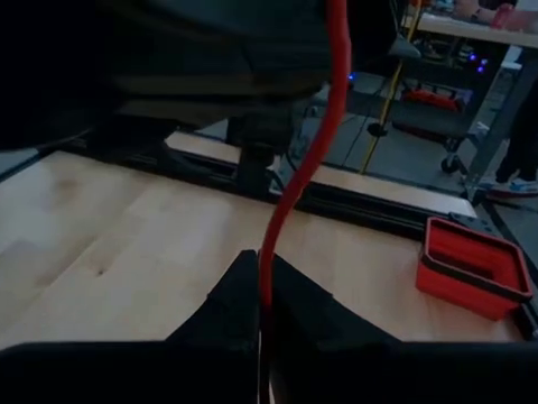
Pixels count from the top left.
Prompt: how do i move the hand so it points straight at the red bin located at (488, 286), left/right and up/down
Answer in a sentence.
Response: The in-plane displacement between the gripper axis and the red bin amounts to 28.2 cm to the right and 17.1 cm down.

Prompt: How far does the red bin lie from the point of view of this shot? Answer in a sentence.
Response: Measured from the camera, the red bin is 39.9 cm away.

